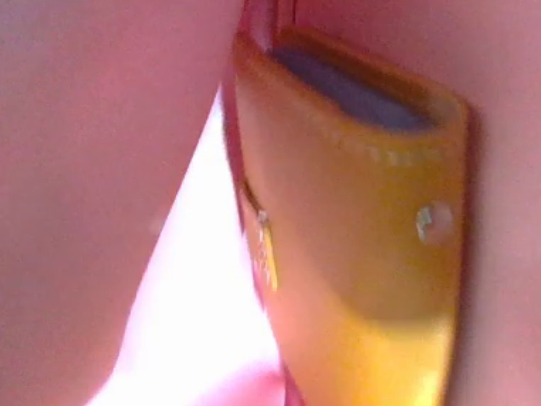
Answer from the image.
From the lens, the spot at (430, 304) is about ten centimetres away.
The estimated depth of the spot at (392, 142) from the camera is nine centimetres.
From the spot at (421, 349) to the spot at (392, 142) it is four centimetres.
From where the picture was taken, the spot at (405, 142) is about nine centimetres away.
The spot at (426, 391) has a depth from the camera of eleven centimetres.
